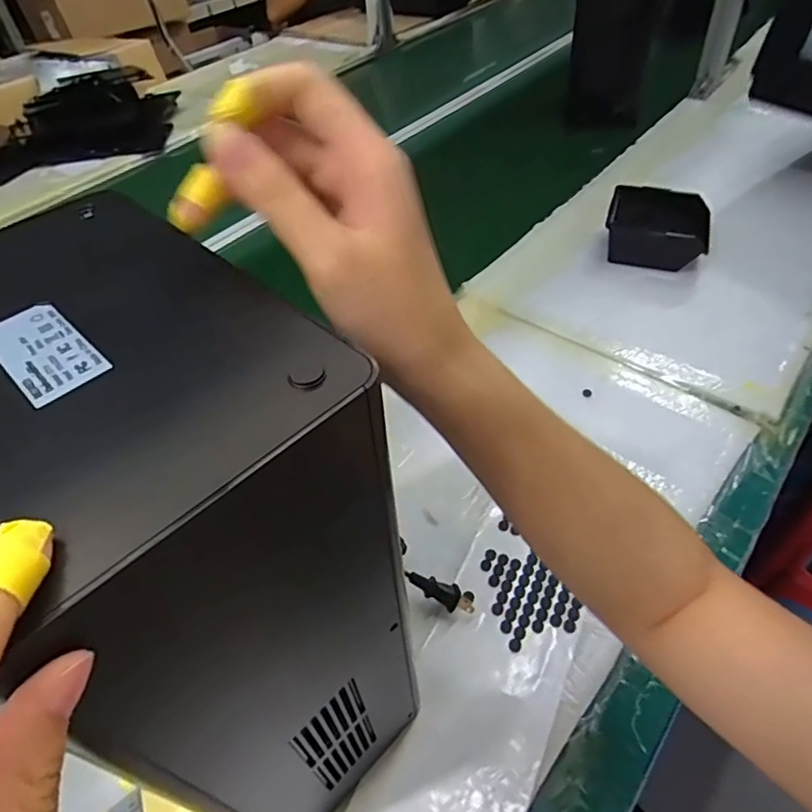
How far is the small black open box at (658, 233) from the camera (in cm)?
78.9
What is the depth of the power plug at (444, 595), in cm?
47.3
